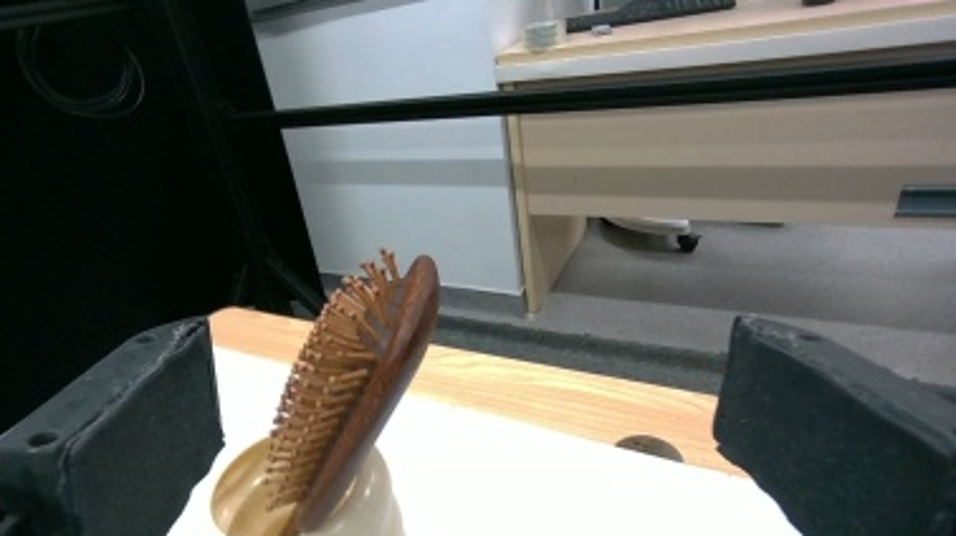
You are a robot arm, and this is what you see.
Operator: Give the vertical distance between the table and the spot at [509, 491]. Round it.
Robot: It's 0 cm up.
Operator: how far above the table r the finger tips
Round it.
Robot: I'd estimate 23 cm.
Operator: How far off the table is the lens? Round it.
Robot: The camera is at 29 cm.
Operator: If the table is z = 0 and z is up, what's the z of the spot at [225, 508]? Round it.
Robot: Its height is 9 cm.
